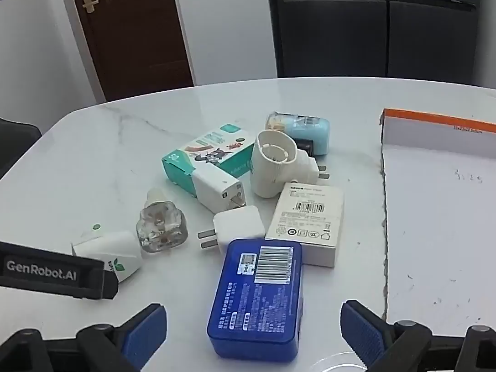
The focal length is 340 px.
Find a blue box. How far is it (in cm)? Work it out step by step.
Pixel: (258, 299)
Endpoints: (215, 296), (301, 303)
Apparent size = √((301 − 215)² + (303 − 296)²) = 86 px
True size ≈ 5.9 cm
Distance = focal length × true size / apparent size = 340 × 5.9 / 86 = 23.3 cm
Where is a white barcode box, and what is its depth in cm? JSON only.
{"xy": [310, 221], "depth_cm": 28.2}
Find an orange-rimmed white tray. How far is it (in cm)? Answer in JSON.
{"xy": [461, 130], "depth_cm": 34.7}
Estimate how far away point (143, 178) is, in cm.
41.0
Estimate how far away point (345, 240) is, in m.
0.30
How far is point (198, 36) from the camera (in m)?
1.18
